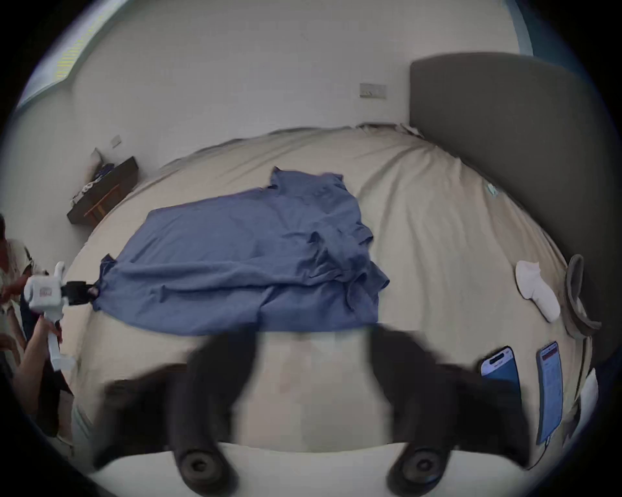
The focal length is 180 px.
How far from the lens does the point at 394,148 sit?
608 millimetres

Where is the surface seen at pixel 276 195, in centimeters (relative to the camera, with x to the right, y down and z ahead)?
(-7.8, -12.0, 40.2)

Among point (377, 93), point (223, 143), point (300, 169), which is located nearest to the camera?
point (300, 169)

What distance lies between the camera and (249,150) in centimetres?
78.4

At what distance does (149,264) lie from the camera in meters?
0.29

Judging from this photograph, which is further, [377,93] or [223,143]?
[223,143]

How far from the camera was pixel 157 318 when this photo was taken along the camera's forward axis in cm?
20.8

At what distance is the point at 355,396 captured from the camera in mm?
138

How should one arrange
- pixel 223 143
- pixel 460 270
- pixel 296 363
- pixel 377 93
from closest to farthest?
pixel 296 363 → pixel 460 270 → pixel 377 93 → pixel 223 143

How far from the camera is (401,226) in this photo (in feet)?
0.96

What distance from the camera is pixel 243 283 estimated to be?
23.9 cm

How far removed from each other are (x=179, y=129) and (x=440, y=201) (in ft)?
5.28

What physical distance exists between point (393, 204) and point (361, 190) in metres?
0.08

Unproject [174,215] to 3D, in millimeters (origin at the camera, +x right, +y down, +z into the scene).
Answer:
(-386, -94, 423)

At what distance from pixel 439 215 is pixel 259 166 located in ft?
1.85

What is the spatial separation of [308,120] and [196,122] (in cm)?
80.5

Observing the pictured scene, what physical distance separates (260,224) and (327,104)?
1058mm

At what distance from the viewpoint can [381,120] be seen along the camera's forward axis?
966 millimetres

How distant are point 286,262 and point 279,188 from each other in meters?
0.24

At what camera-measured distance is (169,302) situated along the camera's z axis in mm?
232

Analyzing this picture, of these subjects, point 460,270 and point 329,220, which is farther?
point 329,220

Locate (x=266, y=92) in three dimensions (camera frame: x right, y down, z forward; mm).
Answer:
(-278, -975, 851)
